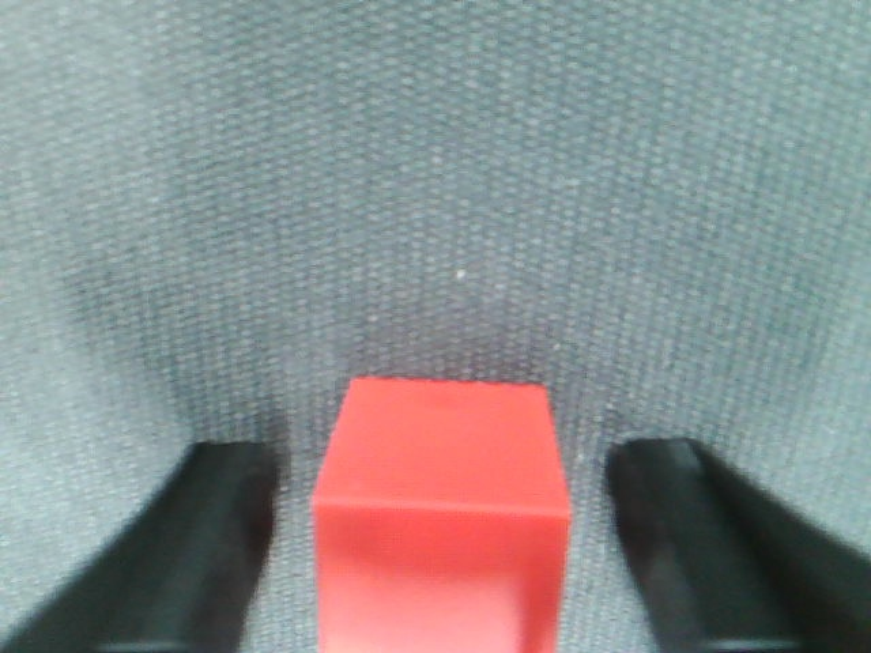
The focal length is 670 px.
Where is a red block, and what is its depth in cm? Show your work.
Position in the image: (440, 502)
Edges: (315, 515), (569, 515)
Size in pixels = 569 − 315 = 254 px
Actual size ≈ 3.3 cm
Distance from the camera = focal length × actual size ÷ size in pixels = 670 × 3.3 ÷ 254 = 8.7 cm
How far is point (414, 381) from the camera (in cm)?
11.6
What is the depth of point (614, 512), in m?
0.124
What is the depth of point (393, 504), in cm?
8.8
